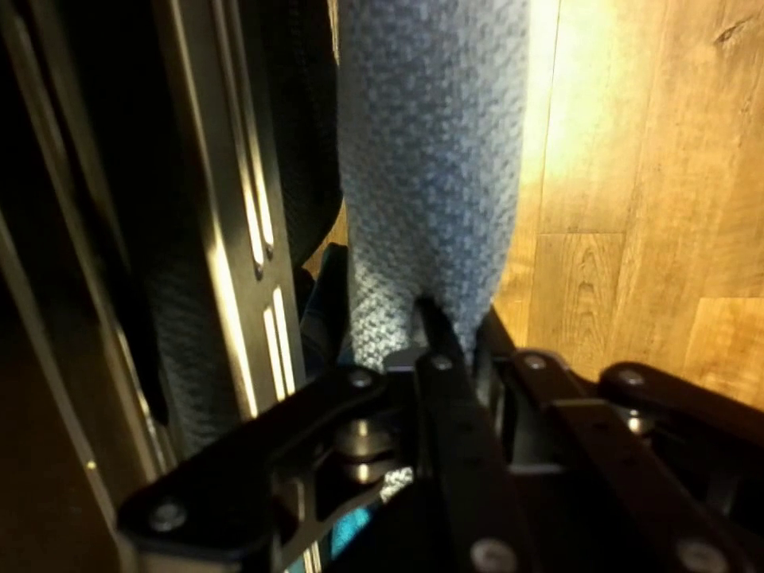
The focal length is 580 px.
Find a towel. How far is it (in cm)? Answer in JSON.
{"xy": [433, 143], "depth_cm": 14.1}
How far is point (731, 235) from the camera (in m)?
1.02
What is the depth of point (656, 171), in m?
0.98
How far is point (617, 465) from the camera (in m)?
0.09
